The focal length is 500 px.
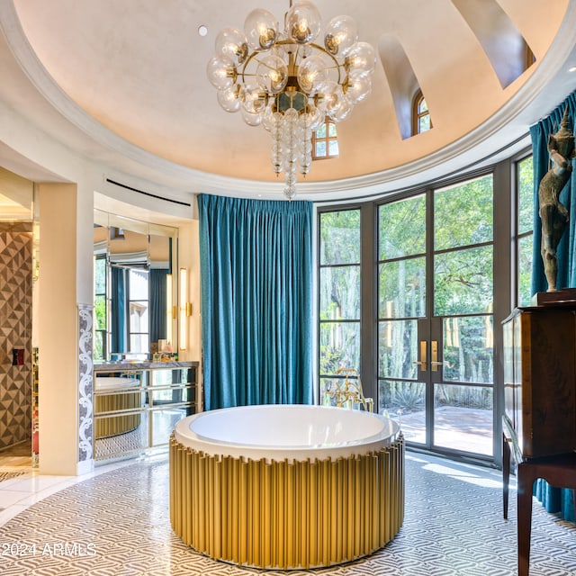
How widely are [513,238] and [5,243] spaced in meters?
5.02

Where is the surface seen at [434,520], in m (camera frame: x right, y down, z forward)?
(0.92, 1.47, 3.15)

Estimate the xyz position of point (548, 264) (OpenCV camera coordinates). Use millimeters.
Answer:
(1316, -120, 2520)

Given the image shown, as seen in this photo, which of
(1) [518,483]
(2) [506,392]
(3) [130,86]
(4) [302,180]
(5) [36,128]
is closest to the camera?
(1) [518,483]

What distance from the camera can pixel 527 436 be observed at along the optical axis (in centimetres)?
216

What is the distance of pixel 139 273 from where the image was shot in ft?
17.3

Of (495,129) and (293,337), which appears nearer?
(495,129)

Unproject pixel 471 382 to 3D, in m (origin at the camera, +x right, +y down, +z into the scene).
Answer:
(1.65, 0.85, 4.50)

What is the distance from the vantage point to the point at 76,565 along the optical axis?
2.57 meters

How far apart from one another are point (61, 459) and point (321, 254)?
3.36 meters

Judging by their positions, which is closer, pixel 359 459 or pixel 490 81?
pixel 359 459

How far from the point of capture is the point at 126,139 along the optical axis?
4.51m

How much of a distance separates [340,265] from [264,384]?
160 cm

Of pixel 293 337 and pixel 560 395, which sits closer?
pixel 560 395

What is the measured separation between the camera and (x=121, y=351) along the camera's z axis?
5.05m

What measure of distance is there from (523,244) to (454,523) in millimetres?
2295

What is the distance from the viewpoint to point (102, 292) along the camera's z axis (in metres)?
4.82

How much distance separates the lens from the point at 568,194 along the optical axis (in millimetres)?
3172

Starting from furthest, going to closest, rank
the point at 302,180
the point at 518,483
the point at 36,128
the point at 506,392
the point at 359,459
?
the point at 302,180 > the point at 36,128 > the point at 506,392 > the point at 359,459 > the point at 518,483

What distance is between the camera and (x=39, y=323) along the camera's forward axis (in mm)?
4148

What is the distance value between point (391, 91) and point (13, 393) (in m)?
4.93

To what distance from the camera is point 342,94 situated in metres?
2.90

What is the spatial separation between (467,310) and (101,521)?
3.43 metres
